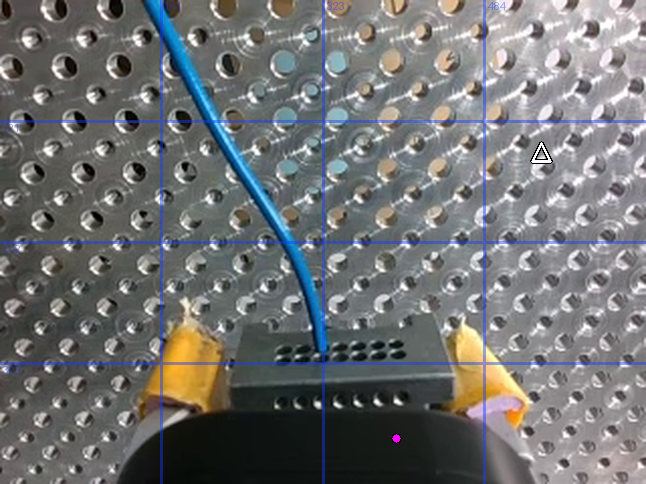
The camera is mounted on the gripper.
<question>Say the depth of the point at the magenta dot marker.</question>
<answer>Looks like 78 mm.</answer>
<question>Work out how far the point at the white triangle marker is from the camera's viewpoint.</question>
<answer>Approximately 239 mm.</answer>
